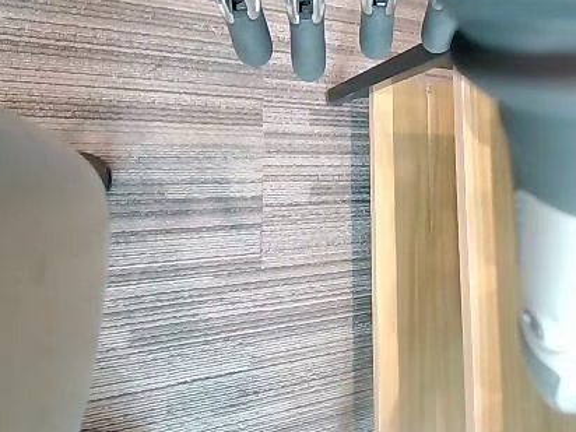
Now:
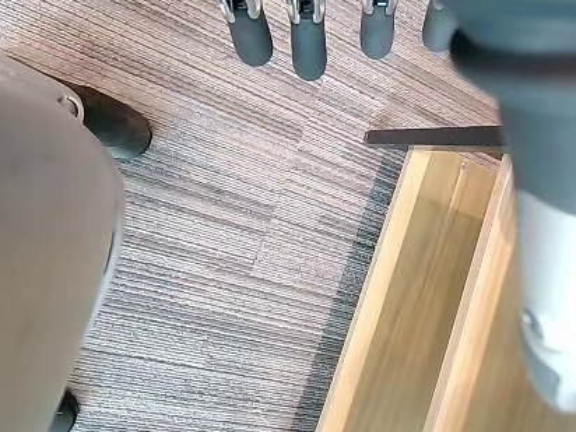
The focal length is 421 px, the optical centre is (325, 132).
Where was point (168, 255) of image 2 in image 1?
[173, 278]
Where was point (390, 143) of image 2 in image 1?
[351, 94]
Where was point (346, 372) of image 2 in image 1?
[382, 326]
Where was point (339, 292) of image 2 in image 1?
[354, 253]
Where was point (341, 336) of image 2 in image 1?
[369, 292]
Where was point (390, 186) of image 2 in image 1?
[367, 136]
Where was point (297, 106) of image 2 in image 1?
[247, 92]
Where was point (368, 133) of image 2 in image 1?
[328, 93]
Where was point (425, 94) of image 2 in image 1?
hidden
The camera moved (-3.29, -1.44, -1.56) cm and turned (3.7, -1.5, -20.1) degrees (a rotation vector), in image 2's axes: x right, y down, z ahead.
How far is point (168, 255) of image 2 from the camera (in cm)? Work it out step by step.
In image 1: (173, 278)
Lens distortion: small
Corrected for the turn = (173, 278) rotated by (-3.7, 1.5, 20.1) degrees = (136, 246)
Parallax in x = 136 - 168 = -32 px
Pixels from centre = 136 - 325 = -189 px
Depth = (focal length * move right - pixels from centre * move ahead) / parallax = (421 * (-3.29) - (-189) * (-1.56)) / (-32) = (-1385.09 - 294.84) / (-32) = -1679.93 / (-32) = 52.5 cm
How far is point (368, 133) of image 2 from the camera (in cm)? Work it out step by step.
In image 1: (328, 93)
Lens distortion: small
Corrected for the turn = (328, 93) rotated by (-3.7, 1.5, 20.1) degrees = (347, 125)
Parallax in x = 347 - 368 = -21 px
Pixels from centre = 347 - 325 = 22 px
Depth = (focal length * move right - pixels from centre * move ahead) / parallax = (421 * (-3.29) - 22 * (-1.56)) / (-21) = (-1385.09 - (-34.32)) / (-21) = -1350.77 / (-21) = 64.3 cm
